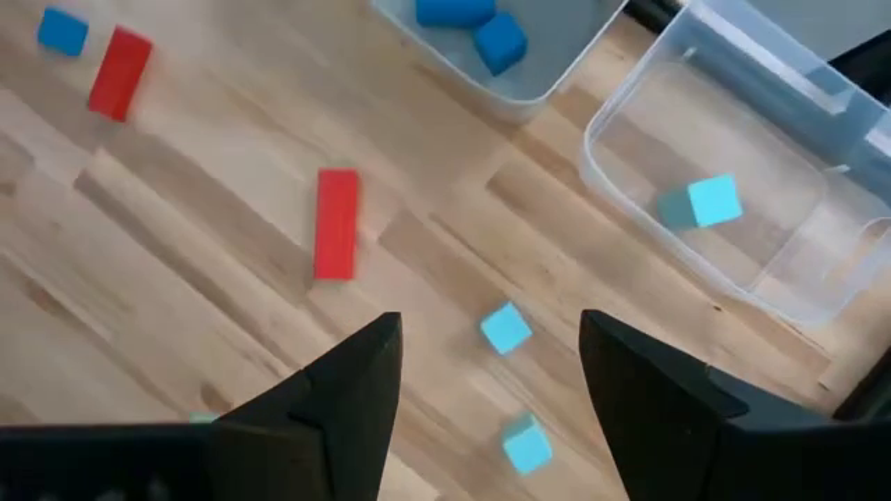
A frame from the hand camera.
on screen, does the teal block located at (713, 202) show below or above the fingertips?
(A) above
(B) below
A
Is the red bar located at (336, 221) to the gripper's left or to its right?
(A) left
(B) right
A
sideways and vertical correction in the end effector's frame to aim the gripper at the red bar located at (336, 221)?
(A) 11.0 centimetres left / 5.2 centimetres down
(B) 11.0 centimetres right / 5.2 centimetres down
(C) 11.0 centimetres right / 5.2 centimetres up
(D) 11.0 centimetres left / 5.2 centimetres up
A
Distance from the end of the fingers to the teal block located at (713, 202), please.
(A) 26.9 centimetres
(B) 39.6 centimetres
A
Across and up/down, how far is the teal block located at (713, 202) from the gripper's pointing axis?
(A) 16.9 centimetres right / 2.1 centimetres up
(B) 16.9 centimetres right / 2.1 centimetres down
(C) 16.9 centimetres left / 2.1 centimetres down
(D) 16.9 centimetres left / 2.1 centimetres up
B
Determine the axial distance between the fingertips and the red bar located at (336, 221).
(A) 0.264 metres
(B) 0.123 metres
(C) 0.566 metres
A
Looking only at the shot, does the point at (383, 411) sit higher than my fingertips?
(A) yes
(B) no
B
